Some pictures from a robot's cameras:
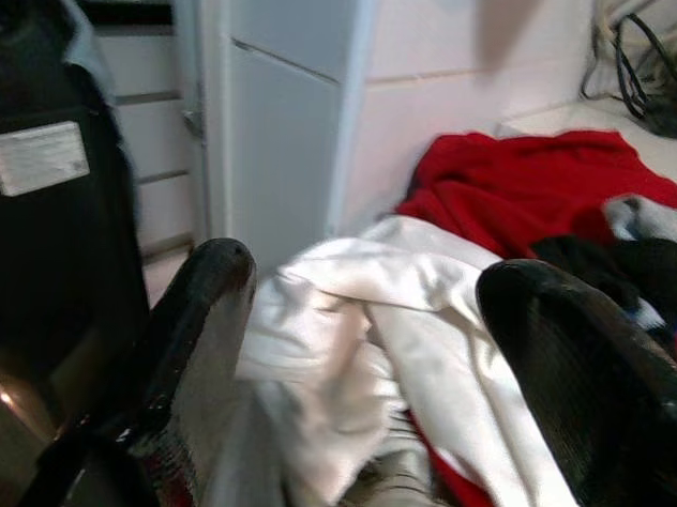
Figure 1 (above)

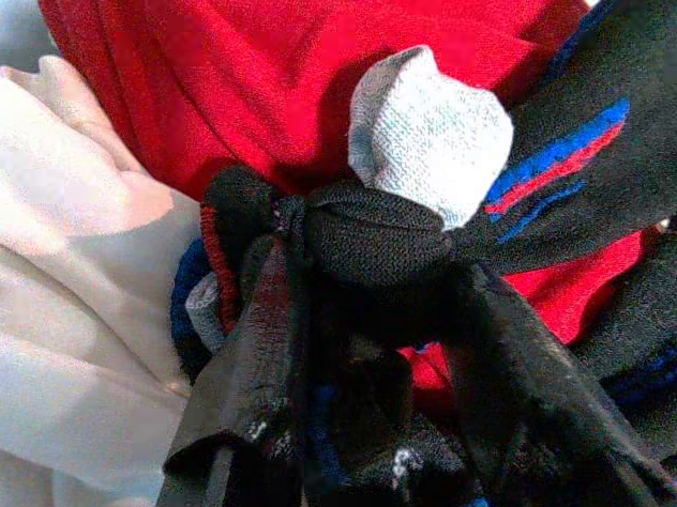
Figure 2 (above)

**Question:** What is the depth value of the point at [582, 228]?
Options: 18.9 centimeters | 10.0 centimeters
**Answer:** 10.0 centimeters

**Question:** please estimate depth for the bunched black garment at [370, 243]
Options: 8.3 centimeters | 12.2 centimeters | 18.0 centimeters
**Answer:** 8.3 centimeters

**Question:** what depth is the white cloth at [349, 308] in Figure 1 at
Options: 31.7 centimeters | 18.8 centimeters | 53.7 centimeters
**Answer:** 18.8 centimeters

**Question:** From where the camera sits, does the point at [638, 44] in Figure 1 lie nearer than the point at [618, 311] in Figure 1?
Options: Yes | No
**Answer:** No

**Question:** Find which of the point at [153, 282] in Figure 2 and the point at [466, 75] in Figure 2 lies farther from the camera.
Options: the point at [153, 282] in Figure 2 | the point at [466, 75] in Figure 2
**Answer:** the point at [153, 282] in Figure 2

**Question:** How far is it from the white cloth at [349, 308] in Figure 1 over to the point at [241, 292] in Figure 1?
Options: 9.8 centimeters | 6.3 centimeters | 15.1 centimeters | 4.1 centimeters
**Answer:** 9.8 centimeters

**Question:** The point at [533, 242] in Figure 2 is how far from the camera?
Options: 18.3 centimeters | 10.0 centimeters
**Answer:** 10.0 centimeters

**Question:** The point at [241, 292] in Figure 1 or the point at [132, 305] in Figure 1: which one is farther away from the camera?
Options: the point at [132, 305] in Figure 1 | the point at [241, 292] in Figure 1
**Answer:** the point at [132, 305] in Figure 1

